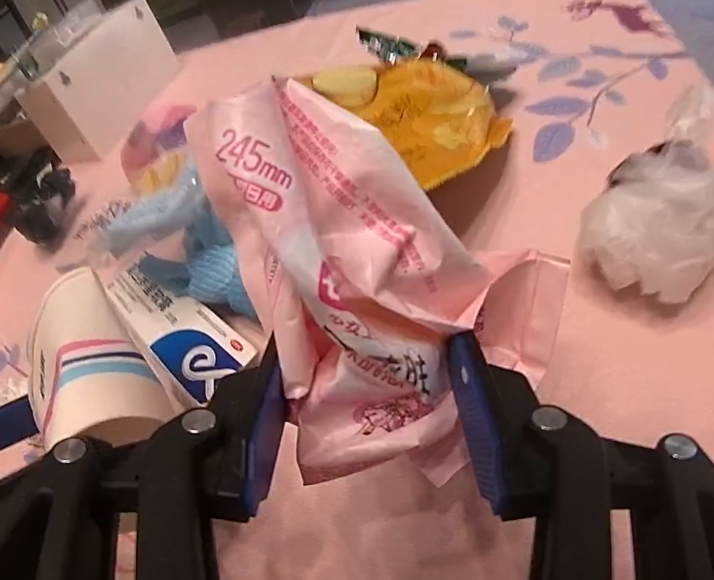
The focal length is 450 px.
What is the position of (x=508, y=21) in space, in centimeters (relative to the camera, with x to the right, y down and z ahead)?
(14.6, -25.5, 36.3)

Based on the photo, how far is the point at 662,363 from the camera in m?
0.171

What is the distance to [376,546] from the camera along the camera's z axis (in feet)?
0.560

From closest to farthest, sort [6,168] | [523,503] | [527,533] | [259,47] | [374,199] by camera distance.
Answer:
[523,503]
[374,199]
[527,533]
[259,47]
[6,168]

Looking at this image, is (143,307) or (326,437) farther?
(143,307)

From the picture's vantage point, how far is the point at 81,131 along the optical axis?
0.406 metres

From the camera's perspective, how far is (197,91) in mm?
460

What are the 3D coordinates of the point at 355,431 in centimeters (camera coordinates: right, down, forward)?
(-0.1, 3.7, 11.5)

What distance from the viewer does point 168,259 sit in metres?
0.256

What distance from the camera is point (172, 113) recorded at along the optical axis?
333 millimetres

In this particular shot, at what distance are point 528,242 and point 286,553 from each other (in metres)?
0.196

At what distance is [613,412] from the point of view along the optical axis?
16.9cm

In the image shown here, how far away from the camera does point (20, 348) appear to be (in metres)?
0.307

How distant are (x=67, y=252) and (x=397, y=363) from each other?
377mm

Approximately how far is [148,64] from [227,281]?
41.2 centimetres

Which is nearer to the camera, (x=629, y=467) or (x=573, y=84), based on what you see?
(x=629, y=467)

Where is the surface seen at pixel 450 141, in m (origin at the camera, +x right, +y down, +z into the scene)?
(0.049, -0.077, 0.224)

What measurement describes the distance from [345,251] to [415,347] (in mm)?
30

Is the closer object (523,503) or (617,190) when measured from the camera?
(523,503)

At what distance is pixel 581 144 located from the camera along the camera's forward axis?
254 mm

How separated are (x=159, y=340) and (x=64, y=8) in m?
3.184

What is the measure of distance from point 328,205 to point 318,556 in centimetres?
15.4

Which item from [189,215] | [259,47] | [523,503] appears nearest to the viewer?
[523,503]
